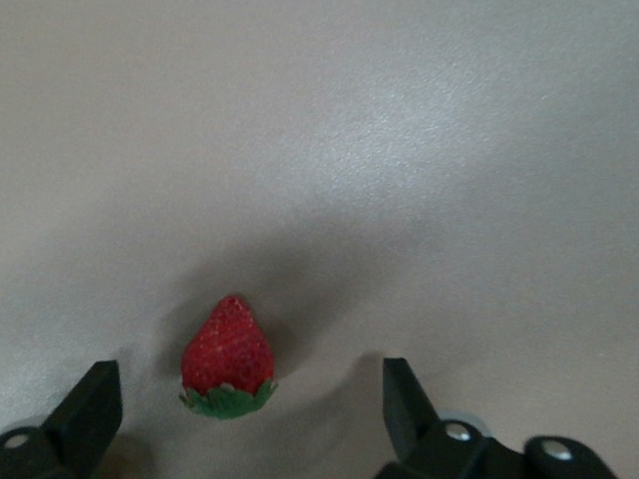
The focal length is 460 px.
For the tool tip to get to the strawberry, move it 1 centimetre to the left, 1 centimetre up and 2 centimetres back.
